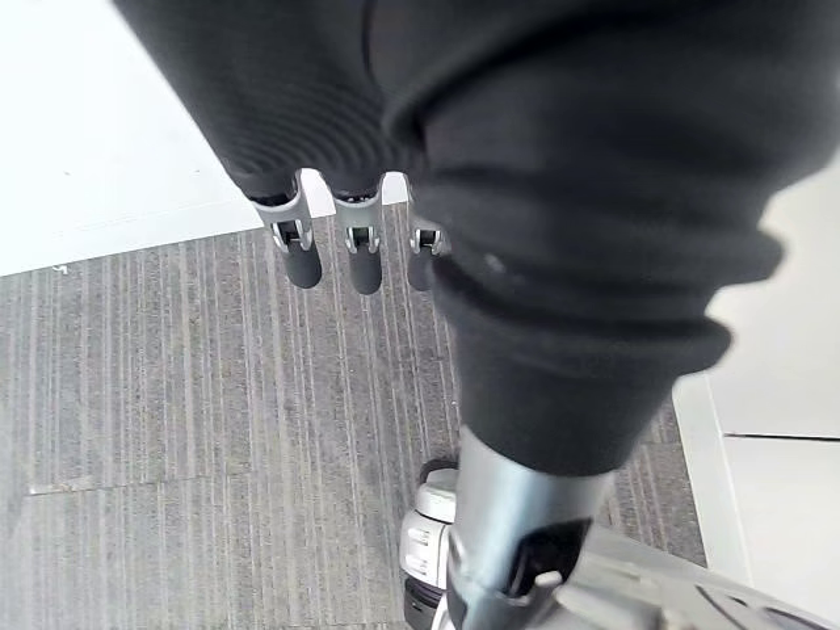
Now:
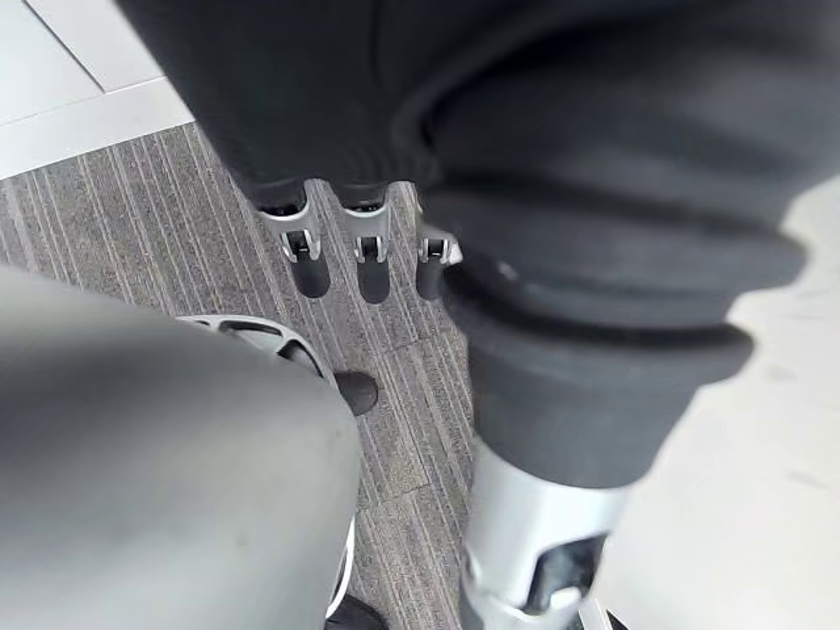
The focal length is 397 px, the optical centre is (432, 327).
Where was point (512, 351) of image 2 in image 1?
moved
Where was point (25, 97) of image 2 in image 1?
hidden
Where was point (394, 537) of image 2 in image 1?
out of view
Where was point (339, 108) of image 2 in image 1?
on the gripper
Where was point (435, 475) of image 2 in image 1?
hidden
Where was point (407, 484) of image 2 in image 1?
hidden
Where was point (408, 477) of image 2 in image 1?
hidden
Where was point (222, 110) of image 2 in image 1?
on the gripper
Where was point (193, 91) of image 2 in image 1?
on the gripper
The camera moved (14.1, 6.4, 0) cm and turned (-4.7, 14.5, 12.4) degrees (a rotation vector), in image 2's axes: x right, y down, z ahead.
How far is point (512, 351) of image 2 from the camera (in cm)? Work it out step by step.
Match in image 1: it moved, so can't triangulate
Depth ≈ 6.7 cm
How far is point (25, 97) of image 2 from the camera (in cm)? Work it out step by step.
Match in image 1: hidden, so can't triangulate
Depth ≈ 45.7 cm
